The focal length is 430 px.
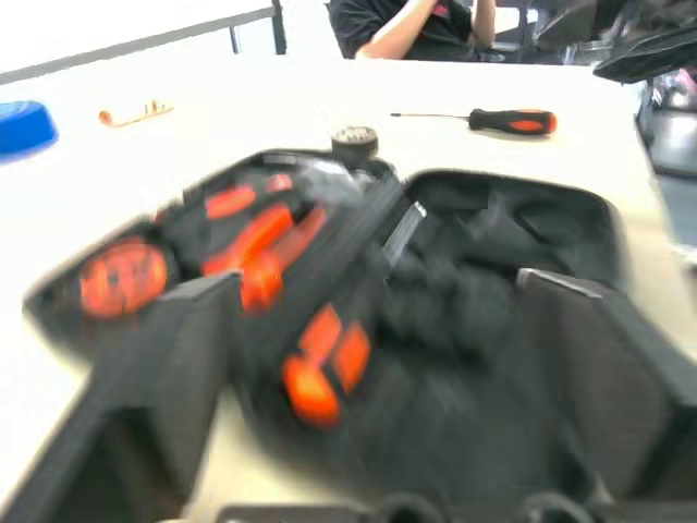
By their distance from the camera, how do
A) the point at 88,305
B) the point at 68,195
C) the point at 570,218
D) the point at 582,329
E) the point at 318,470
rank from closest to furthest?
the point at 582,329 → the point at 318,470 → the point at 88,305 → the point at 570,218 → the point at 68,195

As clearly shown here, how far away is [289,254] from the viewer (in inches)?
9.80

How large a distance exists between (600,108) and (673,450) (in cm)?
55.6

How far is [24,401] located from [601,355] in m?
0.242

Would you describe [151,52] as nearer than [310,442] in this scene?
No

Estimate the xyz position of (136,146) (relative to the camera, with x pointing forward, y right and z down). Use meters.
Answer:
(0.486, -0.242, -0.133)

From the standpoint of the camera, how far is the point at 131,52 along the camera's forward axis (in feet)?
2.913

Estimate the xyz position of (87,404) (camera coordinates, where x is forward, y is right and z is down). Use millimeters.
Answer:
(60, -37, 20)

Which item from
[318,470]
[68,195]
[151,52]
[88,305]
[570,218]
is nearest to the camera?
[318,470]

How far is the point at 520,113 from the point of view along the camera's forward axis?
456mm

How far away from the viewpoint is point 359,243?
0.253m

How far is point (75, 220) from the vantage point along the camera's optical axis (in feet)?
1.150

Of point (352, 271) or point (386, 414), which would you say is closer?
point (386, 414)

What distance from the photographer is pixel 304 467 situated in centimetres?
15.4

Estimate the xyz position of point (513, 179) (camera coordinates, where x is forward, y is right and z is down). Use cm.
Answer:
(30.9, 11.8, -6.1)

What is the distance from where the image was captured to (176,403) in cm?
6.8

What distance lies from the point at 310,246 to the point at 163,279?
8.3 centimetres

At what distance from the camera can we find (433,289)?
0.227 meters

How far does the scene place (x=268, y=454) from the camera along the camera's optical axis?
0.171 m

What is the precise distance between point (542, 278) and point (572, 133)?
0.425 m

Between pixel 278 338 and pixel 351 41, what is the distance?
3.926 feet

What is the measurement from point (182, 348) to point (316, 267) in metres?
0.166

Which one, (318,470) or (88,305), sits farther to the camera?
(88,305)
